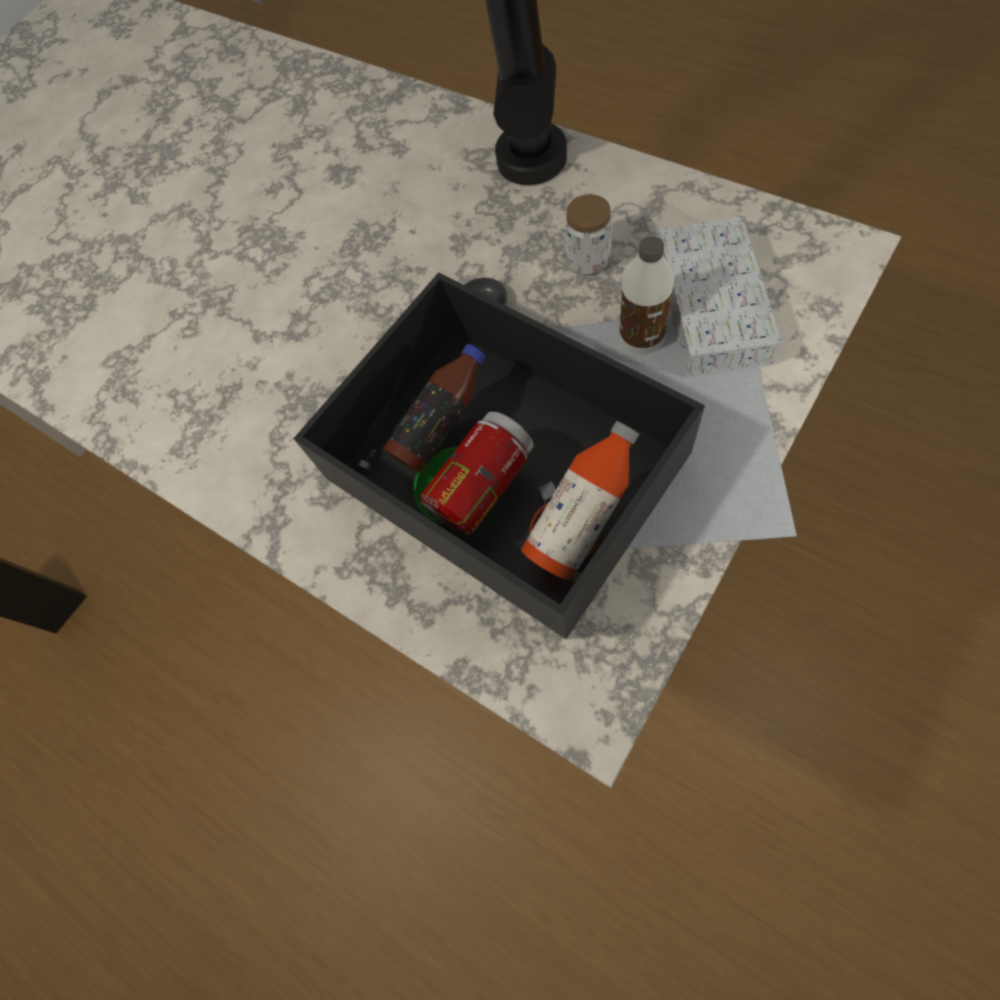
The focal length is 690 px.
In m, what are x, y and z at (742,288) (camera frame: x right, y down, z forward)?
(0.331, -0.289, 0.943)

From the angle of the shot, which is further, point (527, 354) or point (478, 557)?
point (527, 354)

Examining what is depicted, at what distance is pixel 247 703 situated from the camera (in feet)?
5.861

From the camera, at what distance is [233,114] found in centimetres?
130.5

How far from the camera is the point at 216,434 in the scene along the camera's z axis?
3.343 ft

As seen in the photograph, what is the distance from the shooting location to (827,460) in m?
1.855

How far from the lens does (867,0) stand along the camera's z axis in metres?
2.545

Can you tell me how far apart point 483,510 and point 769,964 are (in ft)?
4.170

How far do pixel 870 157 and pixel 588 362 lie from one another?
2001 millimetres

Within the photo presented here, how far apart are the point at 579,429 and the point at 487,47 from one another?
243.6cm

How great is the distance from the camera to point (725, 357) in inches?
36.33

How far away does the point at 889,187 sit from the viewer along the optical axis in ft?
7.193

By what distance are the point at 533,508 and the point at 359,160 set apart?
74.1cm

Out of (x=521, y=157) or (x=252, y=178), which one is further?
(x=252, y=178)

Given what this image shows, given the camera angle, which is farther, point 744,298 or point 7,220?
point 7,220

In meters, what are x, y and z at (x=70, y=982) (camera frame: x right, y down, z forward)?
(-0.984, 1.105, 1.580)

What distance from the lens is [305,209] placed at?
46.51 inches
